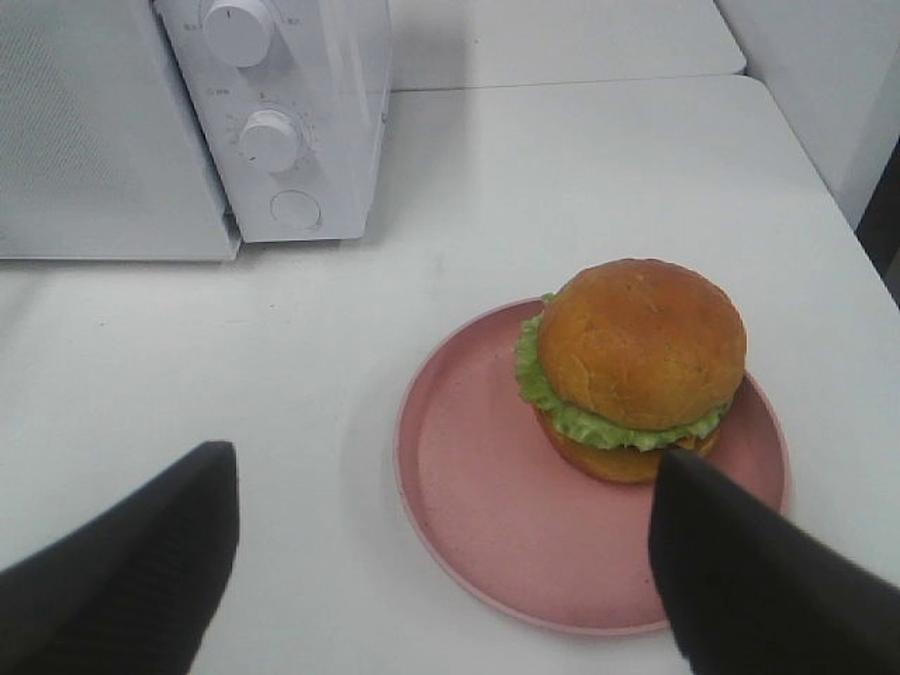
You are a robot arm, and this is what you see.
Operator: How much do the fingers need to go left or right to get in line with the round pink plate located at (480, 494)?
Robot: 0.021 m to the right
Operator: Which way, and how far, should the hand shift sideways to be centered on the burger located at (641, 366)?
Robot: 0.095 m to the right
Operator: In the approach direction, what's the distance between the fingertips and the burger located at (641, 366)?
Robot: 0.199 m
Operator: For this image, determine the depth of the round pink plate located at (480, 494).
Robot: 0.386 m
